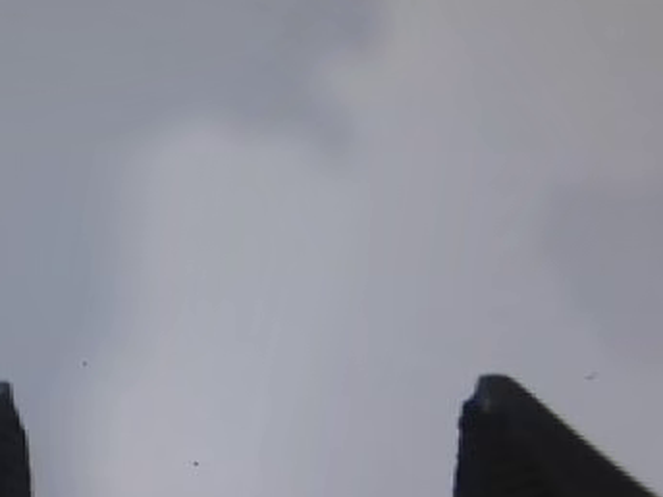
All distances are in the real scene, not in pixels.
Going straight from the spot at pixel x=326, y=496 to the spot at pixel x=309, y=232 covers 84 mm.
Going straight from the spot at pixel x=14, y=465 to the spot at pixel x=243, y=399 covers 193 mm.
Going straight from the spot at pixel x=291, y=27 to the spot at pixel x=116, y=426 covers 136 mm.
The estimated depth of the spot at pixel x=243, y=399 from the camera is 299 mm.
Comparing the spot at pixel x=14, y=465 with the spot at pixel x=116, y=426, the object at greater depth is the spot at pixel x=116, y=426.
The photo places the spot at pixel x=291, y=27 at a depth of 294 mm.
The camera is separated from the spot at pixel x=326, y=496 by 306 mm.
